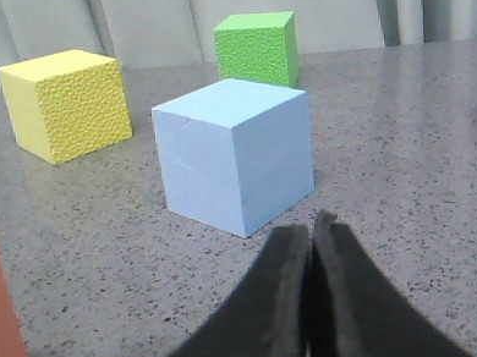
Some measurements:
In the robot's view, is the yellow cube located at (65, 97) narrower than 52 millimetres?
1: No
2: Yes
1
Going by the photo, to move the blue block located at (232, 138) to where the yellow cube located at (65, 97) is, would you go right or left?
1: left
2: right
1
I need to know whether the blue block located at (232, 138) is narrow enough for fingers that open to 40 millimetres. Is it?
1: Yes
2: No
2
